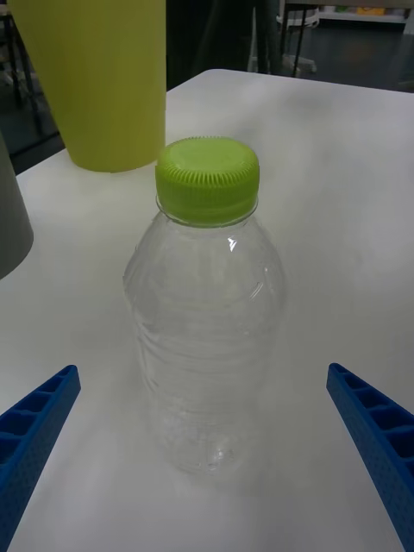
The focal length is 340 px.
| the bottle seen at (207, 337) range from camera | 118 millimeters |
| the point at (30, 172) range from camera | 518 millimeters |
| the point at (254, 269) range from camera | 366 millimeters |
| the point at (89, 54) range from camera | 394 millimeters |
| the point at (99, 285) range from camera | 349 millimeters |
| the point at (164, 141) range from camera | 555 millimeters |
